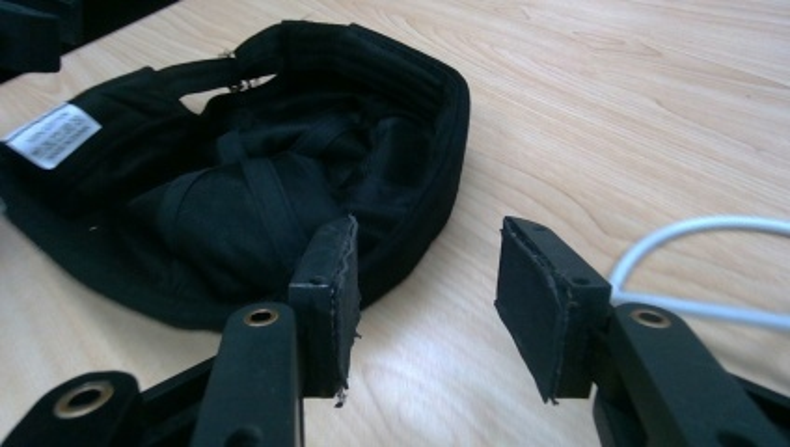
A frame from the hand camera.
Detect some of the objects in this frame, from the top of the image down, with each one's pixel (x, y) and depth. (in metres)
black cap: [190, 194]; 0.185 m
white cable: [623, 269]; 0.172 m

